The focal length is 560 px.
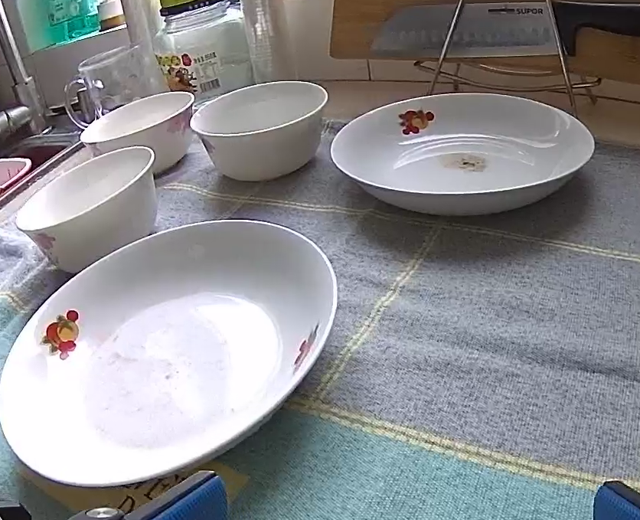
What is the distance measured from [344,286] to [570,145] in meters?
0.20

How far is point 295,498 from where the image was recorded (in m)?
0.21

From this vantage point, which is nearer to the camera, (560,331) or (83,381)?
(560,331)

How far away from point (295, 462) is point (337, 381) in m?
0.05

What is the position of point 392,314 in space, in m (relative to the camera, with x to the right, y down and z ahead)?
(0.037, 0.028, 0.289)

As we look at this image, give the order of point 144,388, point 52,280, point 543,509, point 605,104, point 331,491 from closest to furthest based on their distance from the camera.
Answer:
point 543,509 → point 331,491 → point 144,388 → point 52,280 → point 605,104

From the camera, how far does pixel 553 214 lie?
342mm

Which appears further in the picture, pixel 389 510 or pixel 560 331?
pixel 560 331

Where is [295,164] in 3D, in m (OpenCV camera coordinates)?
(-0.020, -0.073, 0.436)

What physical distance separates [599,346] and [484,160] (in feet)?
0.65

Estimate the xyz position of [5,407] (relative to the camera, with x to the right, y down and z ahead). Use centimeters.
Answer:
(-15.5, 6.4, 24.1)

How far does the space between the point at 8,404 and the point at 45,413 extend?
0.069ft

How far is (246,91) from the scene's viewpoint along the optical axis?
48.1 cm

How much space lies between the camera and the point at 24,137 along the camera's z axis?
0.79m

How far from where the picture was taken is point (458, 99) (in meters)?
0.45

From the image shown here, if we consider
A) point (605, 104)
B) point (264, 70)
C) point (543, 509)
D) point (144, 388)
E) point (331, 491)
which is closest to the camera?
point (543, 509)

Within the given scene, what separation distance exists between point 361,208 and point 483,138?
127 millimetres

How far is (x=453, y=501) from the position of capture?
195mm

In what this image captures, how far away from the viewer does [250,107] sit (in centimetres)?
48.2

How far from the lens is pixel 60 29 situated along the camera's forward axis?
2.882 ft

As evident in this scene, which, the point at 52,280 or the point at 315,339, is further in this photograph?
the point at 52,280

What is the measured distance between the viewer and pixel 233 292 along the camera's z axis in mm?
318

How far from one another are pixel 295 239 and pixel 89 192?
8.18 inches
